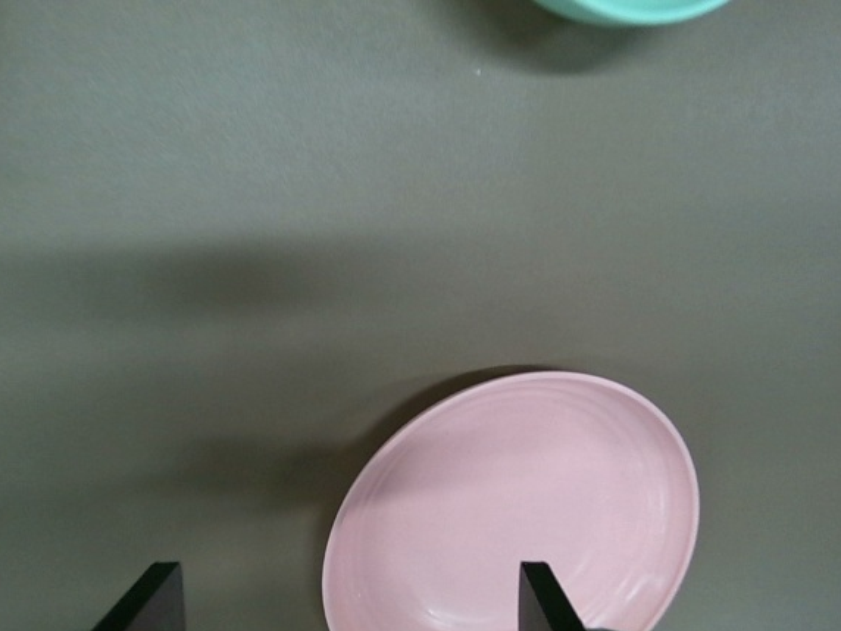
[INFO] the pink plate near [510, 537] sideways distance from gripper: 3.0 inches to the right
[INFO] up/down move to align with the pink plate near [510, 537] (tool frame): 1.7 inches down
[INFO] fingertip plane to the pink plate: 5.3 inches
